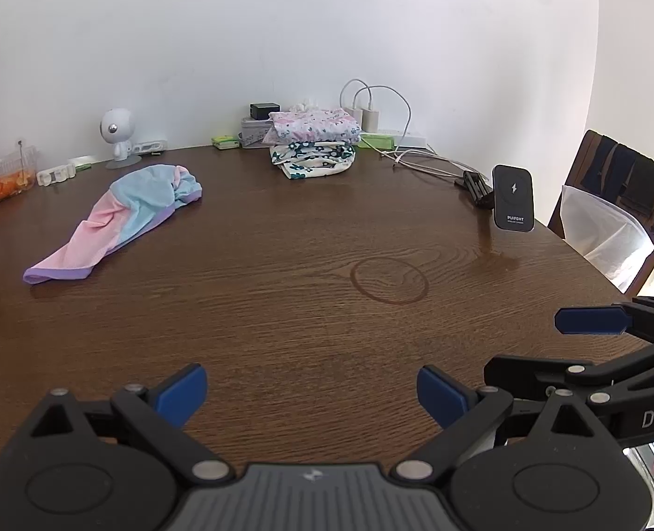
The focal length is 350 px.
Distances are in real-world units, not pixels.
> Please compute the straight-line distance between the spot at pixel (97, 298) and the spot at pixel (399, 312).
Roughly 11.4 inches.
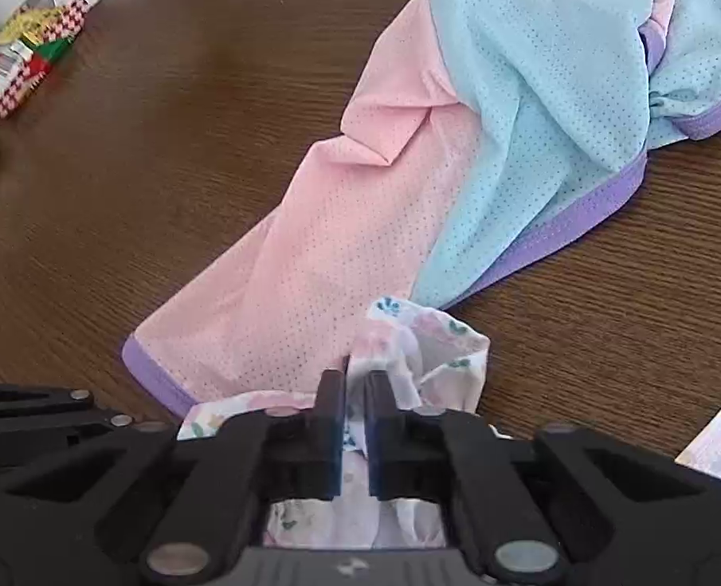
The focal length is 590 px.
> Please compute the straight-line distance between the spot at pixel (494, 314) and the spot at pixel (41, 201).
Roughly 12.8 inches.
